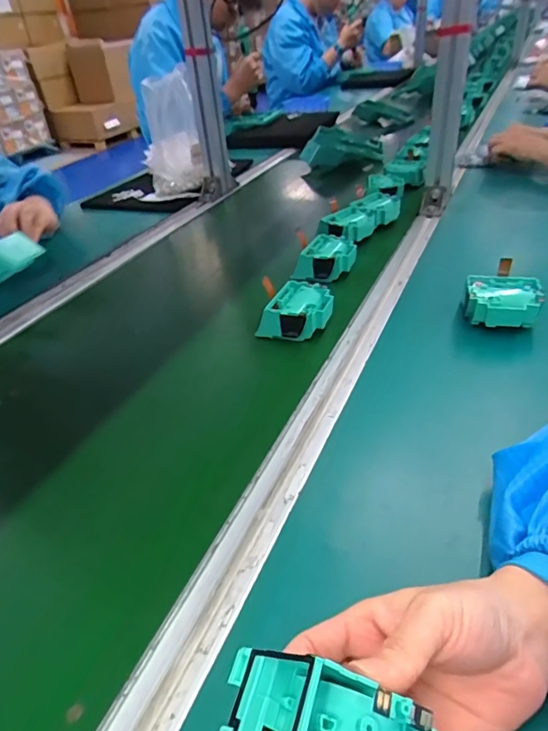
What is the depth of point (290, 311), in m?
0.543
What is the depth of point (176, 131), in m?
0.955
